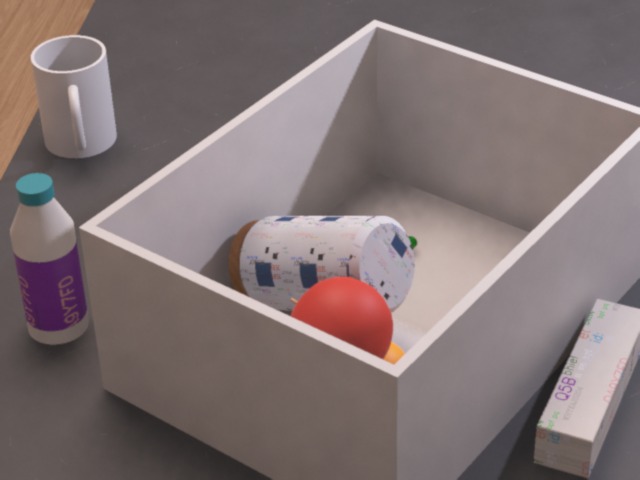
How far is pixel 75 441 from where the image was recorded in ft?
4.009

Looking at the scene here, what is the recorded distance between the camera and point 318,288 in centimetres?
115.2

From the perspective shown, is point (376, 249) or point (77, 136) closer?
point (376, 249)

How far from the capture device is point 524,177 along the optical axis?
139.4 cm

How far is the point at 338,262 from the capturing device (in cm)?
122.2

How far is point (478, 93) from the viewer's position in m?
1.376

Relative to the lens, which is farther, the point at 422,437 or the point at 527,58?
the point at 527,58

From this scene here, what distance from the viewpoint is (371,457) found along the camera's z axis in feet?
3.567

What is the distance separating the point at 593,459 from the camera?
3.854ft

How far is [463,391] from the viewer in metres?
1.126

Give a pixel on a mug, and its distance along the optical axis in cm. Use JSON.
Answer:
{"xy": [74, 96], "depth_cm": 148.4}

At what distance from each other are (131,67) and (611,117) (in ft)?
2.033

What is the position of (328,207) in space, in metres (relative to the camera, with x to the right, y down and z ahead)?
(0.008, -0.032, 1.456)

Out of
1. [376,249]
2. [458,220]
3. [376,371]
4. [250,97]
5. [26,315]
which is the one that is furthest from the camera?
[250,97]

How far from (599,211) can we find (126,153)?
21.47 inches

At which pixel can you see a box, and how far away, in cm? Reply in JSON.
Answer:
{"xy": [589, 390], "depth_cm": 119.4}

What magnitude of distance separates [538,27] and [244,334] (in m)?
0.777

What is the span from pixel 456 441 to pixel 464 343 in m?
0.095

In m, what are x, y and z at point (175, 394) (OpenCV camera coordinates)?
(-0.116, 0.124, 1.207)
